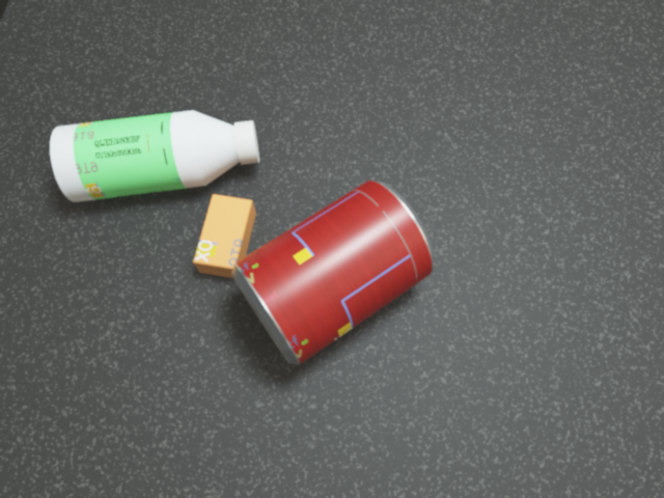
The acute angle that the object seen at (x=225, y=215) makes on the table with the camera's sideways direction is 80 degrees.
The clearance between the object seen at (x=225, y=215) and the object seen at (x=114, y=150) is 1 cm.
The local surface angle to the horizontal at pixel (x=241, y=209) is 0 degrees.
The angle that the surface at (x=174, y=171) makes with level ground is 64 degrees.
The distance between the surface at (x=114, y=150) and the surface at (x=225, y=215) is 8 cm.
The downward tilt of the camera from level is 68 degrees.
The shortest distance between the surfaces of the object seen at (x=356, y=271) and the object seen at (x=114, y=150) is 7 cm.
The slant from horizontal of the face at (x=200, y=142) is 36 degrees.
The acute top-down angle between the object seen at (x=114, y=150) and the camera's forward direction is 82 degrees.
